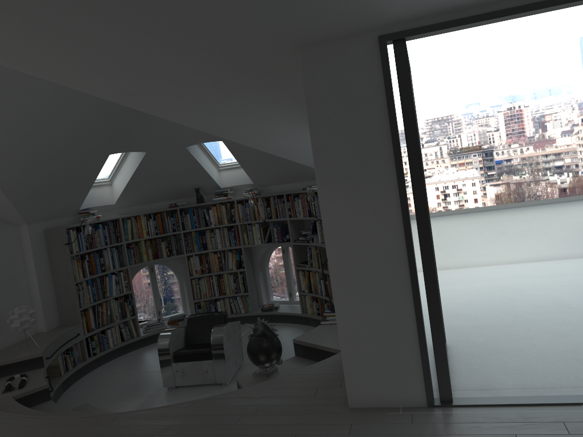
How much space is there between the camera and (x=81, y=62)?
3388mm

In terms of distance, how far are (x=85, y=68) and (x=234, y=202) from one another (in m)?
4.75

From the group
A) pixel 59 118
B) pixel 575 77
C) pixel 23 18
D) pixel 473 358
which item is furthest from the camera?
pixel 575 77

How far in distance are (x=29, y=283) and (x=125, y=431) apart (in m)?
4.01

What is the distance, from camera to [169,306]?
82.4 ft

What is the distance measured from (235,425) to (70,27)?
2.77m

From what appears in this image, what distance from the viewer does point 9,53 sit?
3272 millimetres

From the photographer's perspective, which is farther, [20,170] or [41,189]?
[41,189]

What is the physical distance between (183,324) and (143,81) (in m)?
5.37

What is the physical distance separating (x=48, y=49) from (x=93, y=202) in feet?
15.3

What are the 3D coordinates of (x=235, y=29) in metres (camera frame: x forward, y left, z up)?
(3.12, 0.35, 1.08)

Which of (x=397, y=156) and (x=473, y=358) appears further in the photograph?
(x=473, y=358)

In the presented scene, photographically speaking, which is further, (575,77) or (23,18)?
(575,77)

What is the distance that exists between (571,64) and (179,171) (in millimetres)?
14634

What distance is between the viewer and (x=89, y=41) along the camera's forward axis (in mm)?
3190

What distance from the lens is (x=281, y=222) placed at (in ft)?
26.1

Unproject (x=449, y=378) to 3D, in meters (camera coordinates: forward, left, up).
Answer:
(3.27, -1.02, -1.13)

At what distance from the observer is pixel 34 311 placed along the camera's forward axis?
20.0ft

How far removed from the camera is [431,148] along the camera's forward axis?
19.5m

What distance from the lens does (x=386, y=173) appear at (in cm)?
322

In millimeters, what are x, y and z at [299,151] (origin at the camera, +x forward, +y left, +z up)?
(4814, -73, 499)

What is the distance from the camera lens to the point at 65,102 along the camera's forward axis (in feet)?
16.4

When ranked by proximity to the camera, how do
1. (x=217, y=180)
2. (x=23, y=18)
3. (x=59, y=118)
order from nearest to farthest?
(x=23, y=18), (x=59, y=118), (x=217, y=180)
